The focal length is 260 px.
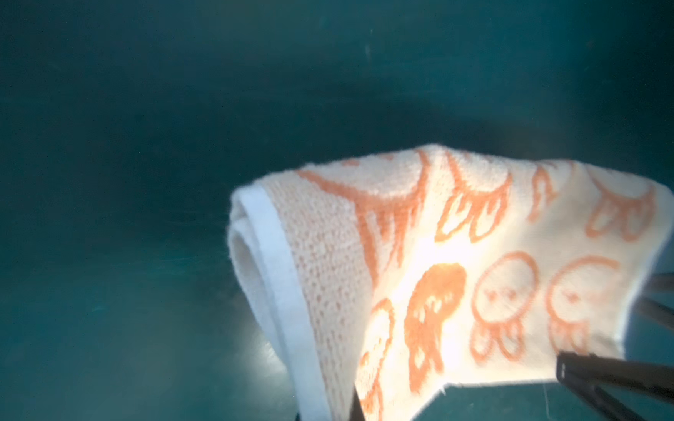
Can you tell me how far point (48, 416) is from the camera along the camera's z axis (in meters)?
0.131

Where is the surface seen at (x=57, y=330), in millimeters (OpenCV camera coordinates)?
(-140, 56, 123)

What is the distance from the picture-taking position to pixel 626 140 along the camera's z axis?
0.565 ft

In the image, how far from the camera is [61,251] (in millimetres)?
116

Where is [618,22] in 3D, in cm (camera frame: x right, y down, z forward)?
(15.6, -9.8, 15.2)

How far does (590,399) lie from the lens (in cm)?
12.1

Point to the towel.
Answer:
[441, 267]

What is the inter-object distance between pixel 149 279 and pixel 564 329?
24.8 cm

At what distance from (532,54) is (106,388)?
288 millimetres

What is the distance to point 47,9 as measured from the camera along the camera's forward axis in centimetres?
9.8

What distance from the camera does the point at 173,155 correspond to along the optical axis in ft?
0.387

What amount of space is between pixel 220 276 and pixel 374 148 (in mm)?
103

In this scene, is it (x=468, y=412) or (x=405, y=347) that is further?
(x=468, y=412)

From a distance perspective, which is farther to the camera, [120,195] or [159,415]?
[159,415]

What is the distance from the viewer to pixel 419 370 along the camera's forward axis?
0.470ft

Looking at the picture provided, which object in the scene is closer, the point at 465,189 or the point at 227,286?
the point at 465,189

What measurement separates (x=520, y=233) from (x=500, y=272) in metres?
0.023

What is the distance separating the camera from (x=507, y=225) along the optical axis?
134mm
